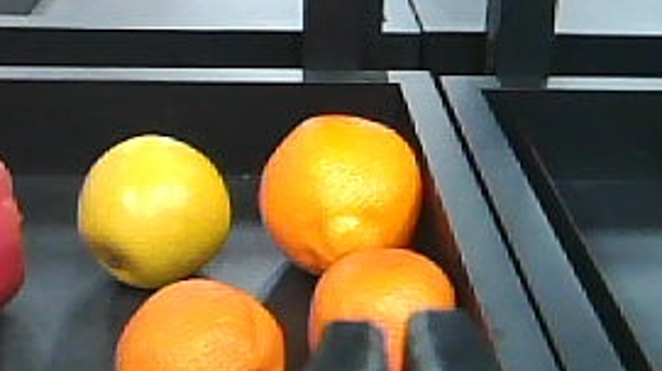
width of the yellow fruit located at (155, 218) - 8.1cm
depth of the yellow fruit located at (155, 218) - 63.9cm
